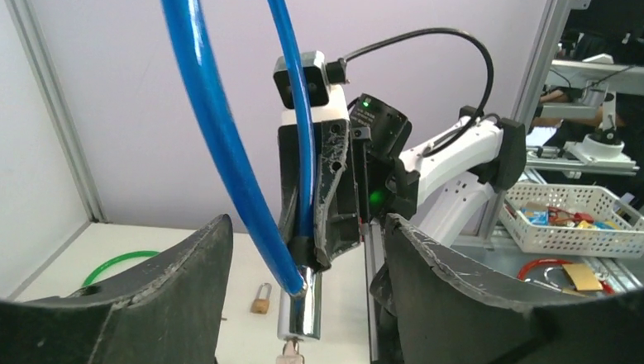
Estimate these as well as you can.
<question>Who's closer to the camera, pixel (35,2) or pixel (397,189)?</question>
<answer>pixel (397,189)</answer>
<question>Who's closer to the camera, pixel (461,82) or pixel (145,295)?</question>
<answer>pixel (145,295)</answer>
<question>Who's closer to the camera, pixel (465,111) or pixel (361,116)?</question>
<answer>pixel (361,116)</answer>
